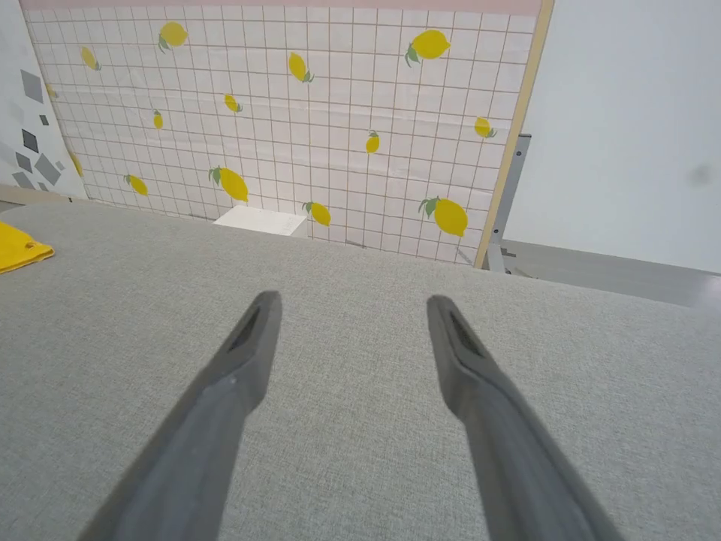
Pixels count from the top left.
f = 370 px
camera range gap the spot at pixel (680, 110) over the spot at pixel (14, 430): 59.8 cm.
the spot at pixel (680, 485) depth (from camera): 22.6 cm.
camera depth of the spot at pixel (448, 121): 79.2 cm.
the spot at pixel (686, 243) camera range: 96.0 cm.
